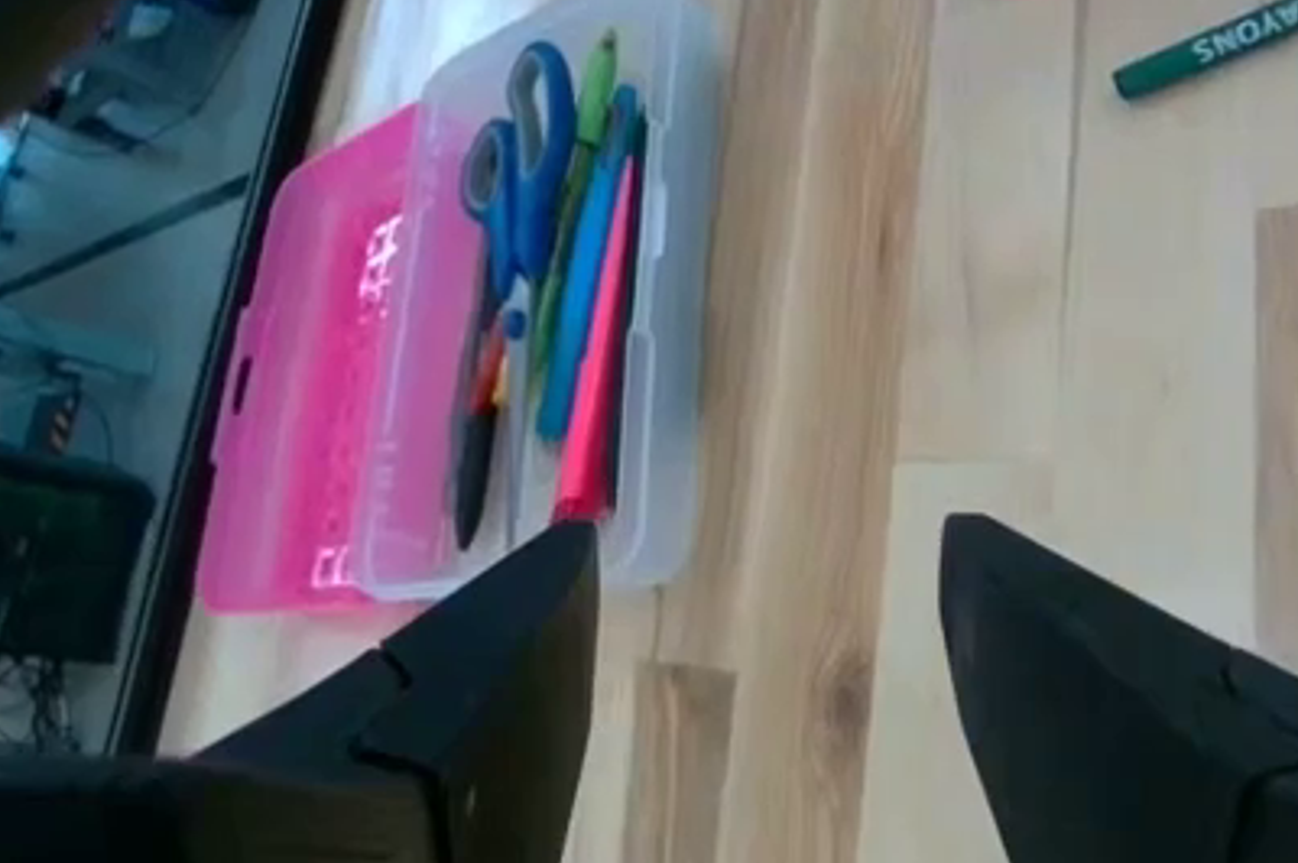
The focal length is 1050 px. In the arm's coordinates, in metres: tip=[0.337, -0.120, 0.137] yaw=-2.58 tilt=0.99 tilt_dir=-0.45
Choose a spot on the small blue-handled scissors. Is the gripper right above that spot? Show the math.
Small blue-handled scissors: pixel (517, 163)
Spot straight below the gripper: (1189, 720)
Offset right in the image: about -0.185 m
Offset up in the image: about 0.210 m
Image right, in the arm's axes = (cos(yaw), sin(yaw)) = (cos(-2.58), sin(-2.58)) = (-0.846, -0.533)
Image up, in the arm's axes = (-sin(yaw), cos(yaw)) = (0.533, -0.846)
Move = offset right * image right + offset up * image up = -0.185 * (-0.846, -0.533) + 0.210 * (0.533, -0.846) = (0.268, -0.079) m
Target = tip + move = (0.337, -0.120) + (0.268, -0.079) = (0.605, -0.199) m
Length of the move = sqrt(0.268^2 + (-0.079)^2) = 0.279 m
Lined up (within 0.02 m)? 0.279 >= 0.02, so no
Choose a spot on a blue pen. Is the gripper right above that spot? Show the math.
Blue pen: pixel (624, 111)
Spot straight below the gripper: (1189, 720)
Offset right in the image: about -0.141 m
Offset up in the image: about 0.216 m
Image right, in the arm's axes = (cos(yaw), sin(yaw)) = (cos(-2.58), sin(-2.58)) = (-0.846, -0.533)
Image up, in the arm's axes = (-sin(yaw), cos(yaw)) = (0.533, -0.846)
Move = offset right * image right + offset up * image up = -0.141 * (-0.846, -0.533) + 0.216 * (0.533, -0.846) = (0.234, -0.108) m
Target = tip + move = (0.337, -0.120) + (0.234, -0.108) = (0.571, -0.228) m
Length of the move = sqrt(0.234^2 + (-0.108)^2) = 0.258 m
Lined up (within 0.02 m)? 0.258 >= 0.02, so no
